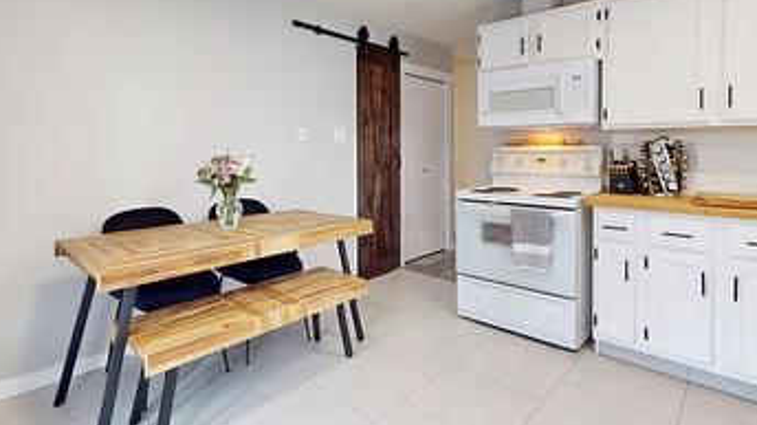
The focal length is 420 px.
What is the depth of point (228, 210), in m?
2.229
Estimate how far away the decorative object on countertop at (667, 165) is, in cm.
255.3
